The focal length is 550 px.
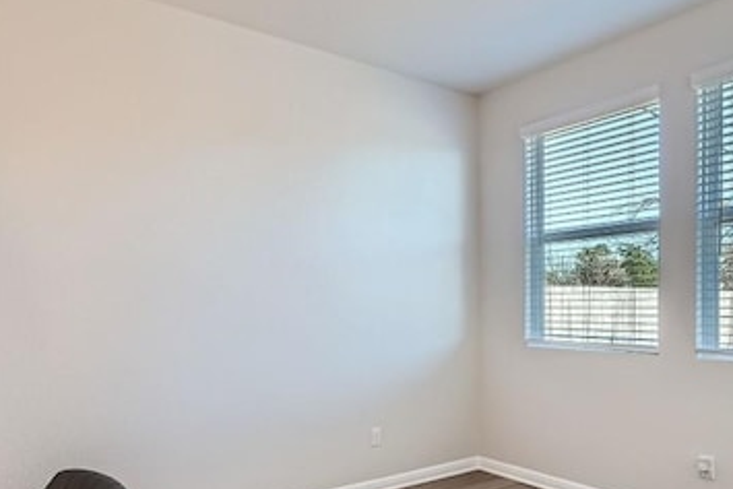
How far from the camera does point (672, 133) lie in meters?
3.23

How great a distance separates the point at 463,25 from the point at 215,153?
1.52 m

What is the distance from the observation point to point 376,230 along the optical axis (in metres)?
3.58

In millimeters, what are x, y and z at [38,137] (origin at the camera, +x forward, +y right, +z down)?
(2396, -1491, -480)

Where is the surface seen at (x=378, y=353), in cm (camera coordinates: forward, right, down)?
(350, 6, 71)

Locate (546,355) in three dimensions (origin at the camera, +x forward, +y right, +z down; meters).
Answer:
(3.72, 1.15, 0.75)

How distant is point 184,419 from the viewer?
8.83 ft

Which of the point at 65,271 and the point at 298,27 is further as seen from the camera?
the point at 298,27

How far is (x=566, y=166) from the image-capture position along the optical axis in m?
3.77

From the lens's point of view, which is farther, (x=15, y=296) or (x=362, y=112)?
(x=362, y=112)

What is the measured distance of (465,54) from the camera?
3.58 m

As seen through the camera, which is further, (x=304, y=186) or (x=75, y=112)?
(x=304, y=186)

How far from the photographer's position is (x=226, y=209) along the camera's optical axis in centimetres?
293

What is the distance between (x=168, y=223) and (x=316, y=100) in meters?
1.21

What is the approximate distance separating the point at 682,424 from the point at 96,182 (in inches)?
128

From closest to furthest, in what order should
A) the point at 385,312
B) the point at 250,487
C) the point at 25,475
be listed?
the point at 25,475
the point at 250,487
the point at 385,312

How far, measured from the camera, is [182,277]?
2751 mm

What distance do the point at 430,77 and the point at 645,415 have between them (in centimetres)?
246

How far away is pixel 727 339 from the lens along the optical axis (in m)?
2.96

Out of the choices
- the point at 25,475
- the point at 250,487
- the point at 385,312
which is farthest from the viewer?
the point at 385,312

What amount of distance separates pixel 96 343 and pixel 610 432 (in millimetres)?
2910

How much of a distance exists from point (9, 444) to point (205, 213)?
142 cm

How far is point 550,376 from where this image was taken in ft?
12.1
